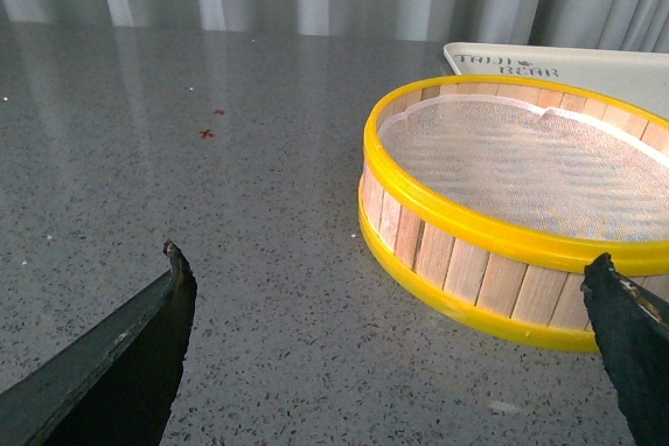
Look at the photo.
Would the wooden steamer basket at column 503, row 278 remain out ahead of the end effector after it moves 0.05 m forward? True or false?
True.
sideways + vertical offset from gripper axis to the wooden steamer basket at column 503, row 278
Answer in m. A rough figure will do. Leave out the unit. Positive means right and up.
(0.07, -0.08)
